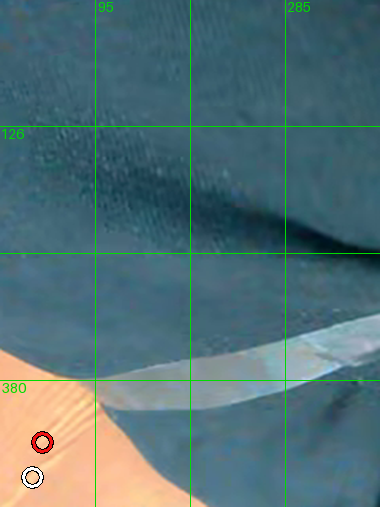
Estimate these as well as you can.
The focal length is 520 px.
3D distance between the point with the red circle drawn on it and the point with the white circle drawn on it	0.067m.
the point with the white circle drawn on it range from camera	0.569m.
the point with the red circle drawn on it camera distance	0.532m.
